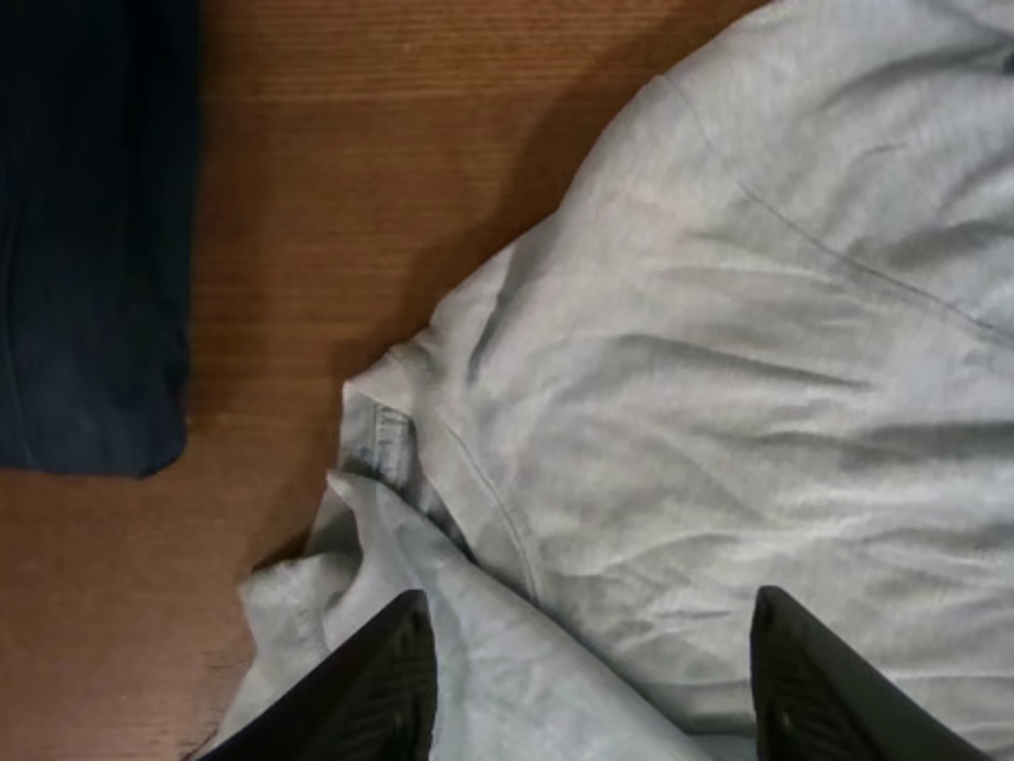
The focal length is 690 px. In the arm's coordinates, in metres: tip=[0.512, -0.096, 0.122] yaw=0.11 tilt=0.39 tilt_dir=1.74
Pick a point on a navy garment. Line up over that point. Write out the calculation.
Navy garment: at (58, 77)
Spot straight below the gripper: (604, 463)
Offset right in the picture ≈ -0.141 m
Offset up in the picture ≈ 0.105 m
Picture right, in the arm's axes = (cos(yaw), sin(yaw)) = (cos(0.11), sin(0.11)) = (0.994, 0.110)
Picture up, in the arm's axes = (-sin(yaw), cos(yaw)) = (-0.110, 0.994)
Move = offset right · picture right + offset up · picture up = -0.141 · (0.994, 0.110) + 0.105 · (-0.110, 0.994) = (-0.152, 0.089) m
Target = tip + move = (0.512, -0.096) + (-0.152, 0.089) = (0.360, -0.007) m
Distance to move = √((-0.152)² + 0.089²) = 0.176 m
Lined up already (within 0.02 m)? 0.176 ≥ 0.02, so no
